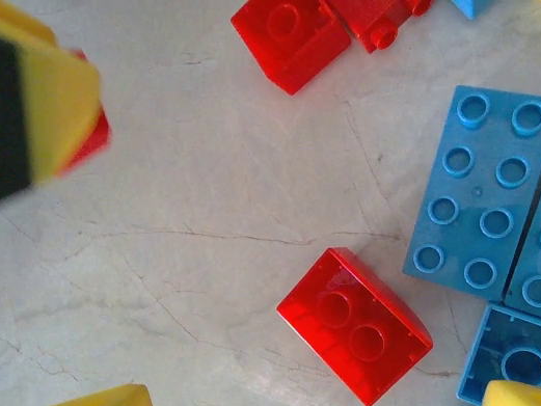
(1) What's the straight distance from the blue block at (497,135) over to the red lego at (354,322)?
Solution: It's about 7.6 cm.
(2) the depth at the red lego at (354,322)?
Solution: Depth: 14.4 cm.
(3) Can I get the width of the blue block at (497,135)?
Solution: 3.1 cm wide.
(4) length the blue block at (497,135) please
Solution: 6.1 cm.
